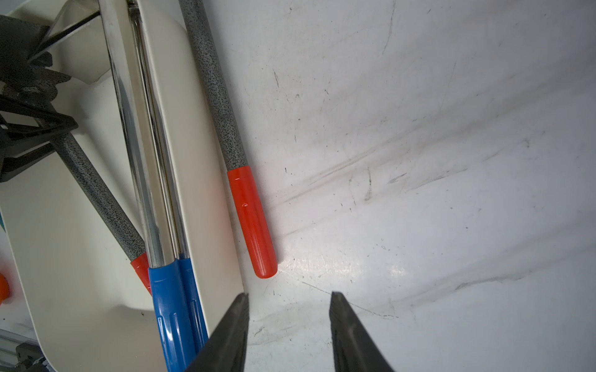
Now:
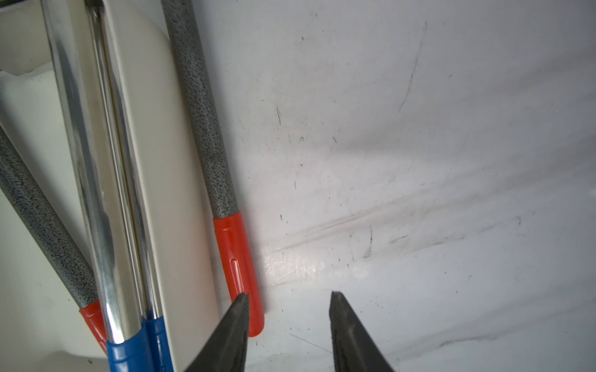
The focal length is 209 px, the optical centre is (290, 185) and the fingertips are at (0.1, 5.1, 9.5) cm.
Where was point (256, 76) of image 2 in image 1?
[255, 48]
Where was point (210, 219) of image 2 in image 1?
[226, 175]
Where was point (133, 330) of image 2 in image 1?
[167, 260]
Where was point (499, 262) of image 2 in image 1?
[511, 191]
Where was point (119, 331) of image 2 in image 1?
[157, 260]
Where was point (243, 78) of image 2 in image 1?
[244, 52]
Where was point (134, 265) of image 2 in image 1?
[168, 211]
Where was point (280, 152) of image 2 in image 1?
[280, 111]
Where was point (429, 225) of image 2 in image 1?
[427, 160]
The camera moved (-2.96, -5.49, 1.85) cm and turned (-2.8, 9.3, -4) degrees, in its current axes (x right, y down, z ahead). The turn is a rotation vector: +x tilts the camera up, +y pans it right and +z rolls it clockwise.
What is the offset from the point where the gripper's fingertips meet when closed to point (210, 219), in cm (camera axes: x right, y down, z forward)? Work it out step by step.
Match in image 1: (226, 175)
Lens distortion: small
With the camera's turn undone = (226, 175) rotated by (2.8, -9.3, 4) degrees = (188, 158)
Disparity in y = 158 − 219 = -61 px
Pixels from centre = 158 − 185 = -27 px
Depth = (focal length × move down − pixels from centre × move ahead) / disparity = (209 × (-5.49) − (-27) × 1.85) / (-61) = (-1147.41 − (-49.95)) / (-61) = -1097.46 / (-61) = 18.0 cm
Right of the camera ≈ -6.9 cm
Down from the camera ≈ 2.7 cm
Offset = (right, down, depth) − fingertips = (-6.9, 2.7, 18.0) − (0.1, 5.1, 9.5) = (-7.0, -2.4, 8.5) cm
Between the fingers? no
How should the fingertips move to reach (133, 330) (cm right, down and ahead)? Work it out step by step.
Match in image 1: (167, 260)
Lens distortion: small
With the camera's turn undone = (167, 260) rotated by (2.8, -9.3, 4) degrees = (113, 246)
Disparity in y = 246 − 330 = -84 px
Pixels from centre = 246 − 185 = 61 px
Depth = (focal length × move down − pixels from centre × move ahead) / disparity = (209 × (-5.49) − 61 × 1.85) / (-84) = (-1147.41 − 112.85) / (-84) = -1260.26 / (-84) = 15.0 cm
Right of the camera ≈ -11.3 cm
Down from the camera ≈ 9.7 cm
Offset = (right, down, depth) − fingertips = (-11.3, 9.7, 15.0) − (0.1, 5.1, 9.5) = (-11.4, 4.6, 5.5) cm
Between the fingers? no
